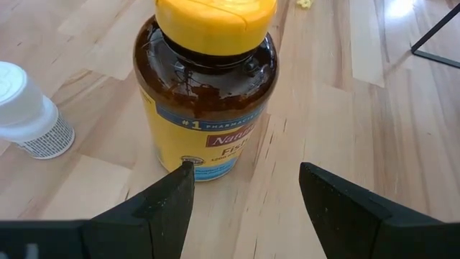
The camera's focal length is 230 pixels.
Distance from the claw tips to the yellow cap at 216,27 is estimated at six centimetres.
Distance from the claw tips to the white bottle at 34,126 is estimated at fourteen centimetres.
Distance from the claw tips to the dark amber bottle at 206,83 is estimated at four centimetres.
